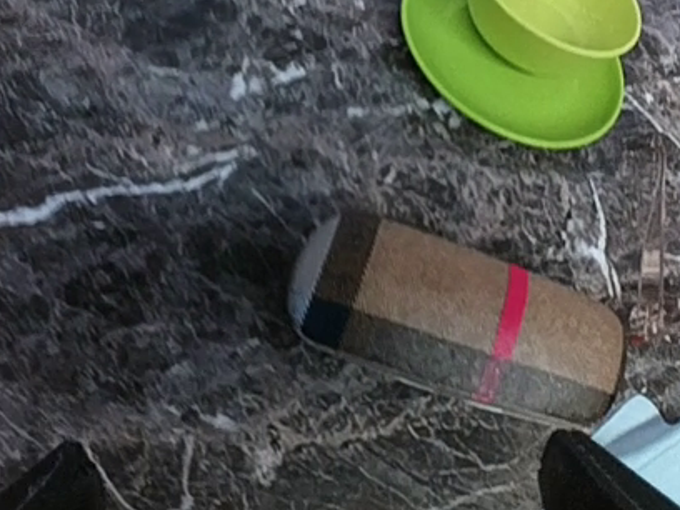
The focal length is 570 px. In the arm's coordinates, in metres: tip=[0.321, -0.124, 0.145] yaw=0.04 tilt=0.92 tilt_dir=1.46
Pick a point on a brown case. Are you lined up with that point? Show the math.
Brown case: at (455, 320)
Where the gripper would land if lowered straight down: (254, 462)
Offset right in the image ≈ 0.074 m
Offset up in the image ≈ 0.054 m
Image right, in the arm's axes = (cos(yaw), sin(yaw)) = (cos(0.04), sin(0.04)) = (0.999, 0.040)
Image up, in the arm's axes = (-sin(yaw), cos(yaw)) = (-0.040, 0.999)
Move = offset right × image right + offset up × image up = 0.074 × (0.999, 0.040) + 0.054 × (-0.040, 0.999) = (0.072, 0.057) m
Target = tip + move = (0.321, -0.124) + (0.072, 0.057) = (0.393, -0.067) m
Distance to move = √(0.072² + 0.057²) = 0.092 m
Lined up (within 0.02 m)? 0.092 ≥ 0.02, so no
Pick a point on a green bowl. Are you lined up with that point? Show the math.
Green bowl: at (552, 7)
Where the gripper would land if lowered straight down: (254, 462)
Offset right in the image ≈ 0.184 m
Offset up in the image ≈ 0.263 m
Image right, in the arm's axes = (cos(yaw), sin(yaw)) = (cos(0.04), sin(0.04)) = (0.999, 0.040)
Image up, in the arm's axes = (-sin(yaw), cos(yaw)) = (-0.040, 0.999)
Move = offset right × image right + offset up × image up = 0.184 × (0.999, 0.040) + 0.263 × (-0.040, 0.999) = (0.173, 0.270) m
Target = tip + move = (0.321, -0.124) + (0.173, 0.270) = (0.494, 0.146) m
Distance to move = √(0.173² + 0.270²) = 0.321 m
Lined up (within 0.02 m)? 0.321 ≥ 0.02, so no
